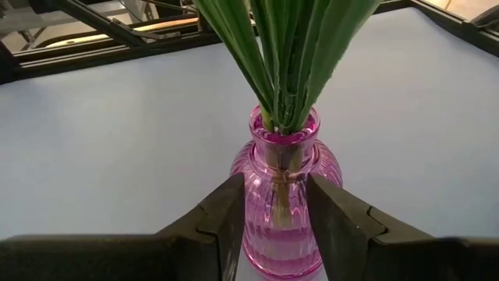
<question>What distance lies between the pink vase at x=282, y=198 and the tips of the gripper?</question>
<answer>1.0 cm.</answer>
